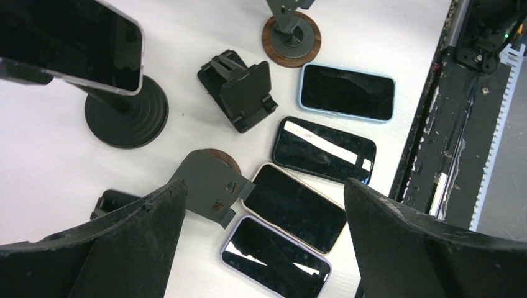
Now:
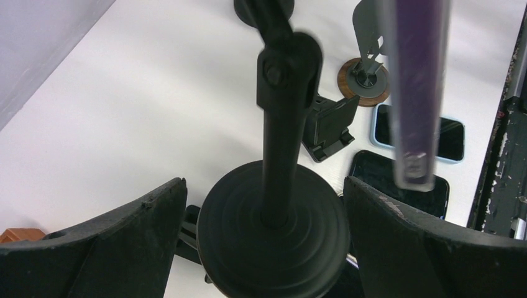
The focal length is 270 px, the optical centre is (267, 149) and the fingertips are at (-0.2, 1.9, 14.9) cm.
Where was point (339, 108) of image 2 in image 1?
[244, 78]
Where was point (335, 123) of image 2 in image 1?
[245, 93]
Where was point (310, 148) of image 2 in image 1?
[230, 119]
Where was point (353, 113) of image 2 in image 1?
[267, 79]
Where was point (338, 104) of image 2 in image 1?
[245, 72]
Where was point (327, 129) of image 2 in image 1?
[239, 100]
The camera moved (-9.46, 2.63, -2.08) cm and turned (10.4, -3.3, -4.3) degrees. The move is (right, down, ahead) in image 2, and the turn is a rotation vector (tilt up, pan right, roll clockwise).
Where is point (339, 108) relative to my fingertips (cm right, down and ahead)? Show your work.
In image 1: (244, 78)
Lens distortion: small
With the camera's turn undone = (244, 78) rotated by (-10.4, 3.3, 4.3) degrees = (263, 128)
Parallax in x = 263 − 339 = -76 px
Pixels from centre = 263 − 267 = -4 px
Depth = (focal length × move right − pixels from centre × move ahead) / parallax = (270 × (-9.46) − (-4) × (-2.08)) / (-76) = (-2554.2 − 8.32) / (-76) = -2562.52 / (-76) = 33.7 cm
Right of the camera = (x − centre x) × depth / focal length = (339 − 267) × 33.7 / 270 = 9.0 cm
Down from the camera = (y − centre y) × depth / focal length = (108 − 149) × 33.7 / 270 = -5.1 cm
Offset = (right, down, depth) − fingertips = (9.0, -5.1, 33.7) − (-0.2, 1.9, 14.9) = (9.2, -7.0, 18.8) cm
Between the fingers? no
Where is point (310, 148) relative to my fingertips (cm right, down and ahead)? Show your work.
In image 1: (230, 119)
Lens distortion: small
With the camera's turn undone = (230, 119) rotated by (-10.4, 3.3, 4.3) degrees = (246, 166)
Parallax in x = 246 − 310 = -64 px
Pixels from centre = 246 − 267 = -21 px
Depth = (focal length × move right − pixels from centre × move ahead) / parallax = (270 × (-9.46) − (-21) × (-2.08)) / (-64) = (-2554.2 − 43.68) / (-64) = -2597.88 / (-64) = 40.6 cm
Right of the camera = (x − centre x) × depth / focal length = (310 − 267) × 40.6 / 270 = 6.5 cm
Down from the camera = (y − centre y) × depth / focal length = (148 − 149) × 40.6 / 270 = -0.2 cm
Offset = (right, down, depth) − fingertips = (6.5, -0.2, 40.6) − (-0.2, 1.9, 14.9) = (6.7, -2.1, 25.7) cm
Between the fingers? no
